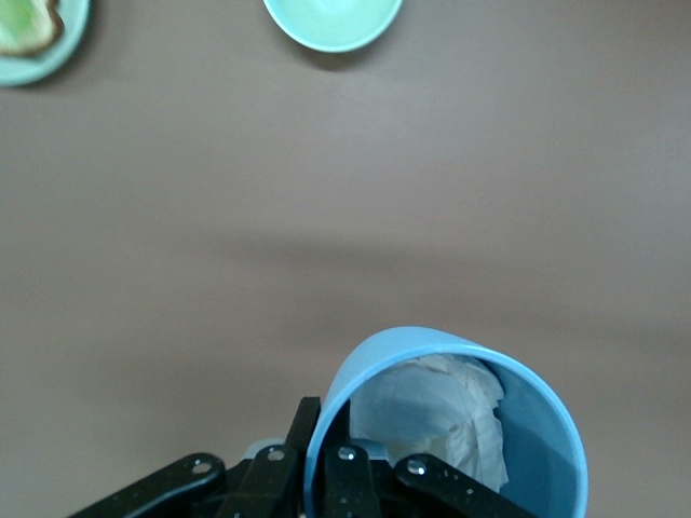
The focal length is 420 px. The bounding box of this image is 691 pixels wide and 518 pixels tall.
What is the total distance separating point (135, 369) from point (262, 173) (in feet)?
0.973

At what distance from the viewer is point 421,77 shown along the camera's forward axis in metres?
0.447

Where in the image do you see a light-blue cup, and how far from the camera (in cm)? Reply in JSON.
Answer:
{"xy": [540, 414], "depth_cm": 13.8}

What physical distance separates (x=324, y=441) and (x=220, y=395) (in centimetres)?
45.2

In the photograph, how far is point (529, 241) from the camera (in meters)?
0.493

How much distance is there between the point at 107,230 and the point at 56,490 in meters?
0.378

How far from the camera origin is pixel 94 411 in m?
0.538

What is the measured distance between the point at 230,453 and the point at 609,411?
508mm

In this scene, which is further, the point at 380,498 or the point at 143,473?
the point at 143,473

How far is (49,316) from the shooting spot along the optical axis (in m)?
0.505

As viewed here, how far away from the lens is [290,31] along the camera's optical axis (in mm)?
397

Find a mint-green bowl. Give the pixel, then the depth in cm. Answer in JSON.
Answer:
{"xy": [333, 22], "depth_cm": 41.9}

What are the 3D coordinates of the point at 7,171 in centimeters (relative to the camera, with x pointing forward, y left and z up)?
(46.2, 38.1, 10.3)

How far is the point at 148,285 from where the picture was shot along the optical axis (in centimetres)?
49.8

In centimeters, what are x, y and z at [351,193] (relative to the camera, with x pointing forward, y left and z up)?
(47.6, -0.3, 8.0)

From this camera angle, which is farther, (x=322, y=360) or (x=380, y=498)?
(x=322, y=360)

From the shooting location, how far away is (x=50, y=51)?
42.6cm

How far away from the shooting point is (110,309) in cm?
50.4

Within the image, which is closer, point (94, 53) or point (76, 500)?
point (94, 53)
